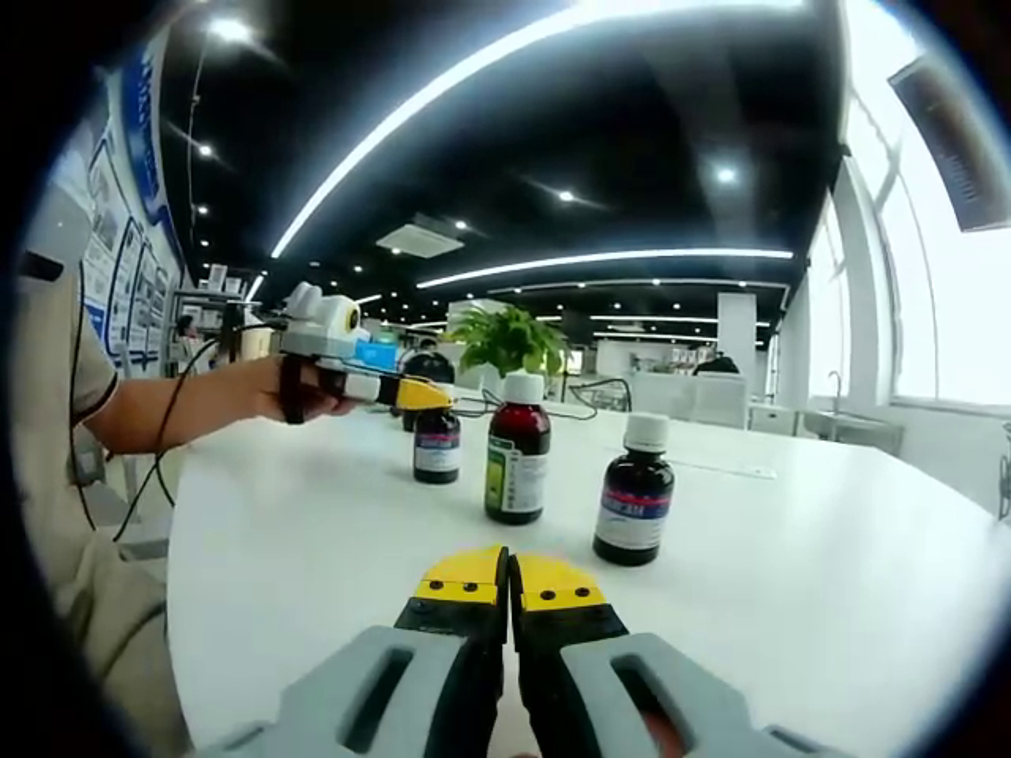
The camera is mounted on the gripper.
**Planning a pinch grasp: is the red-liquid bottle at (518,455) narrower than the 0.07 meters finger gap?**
Yes

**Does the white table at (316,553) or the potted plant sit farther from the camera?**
The potted plant

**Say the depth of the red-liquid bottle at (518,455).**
0.238 meters

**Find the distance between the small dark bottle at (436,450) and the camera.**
0.310 meters

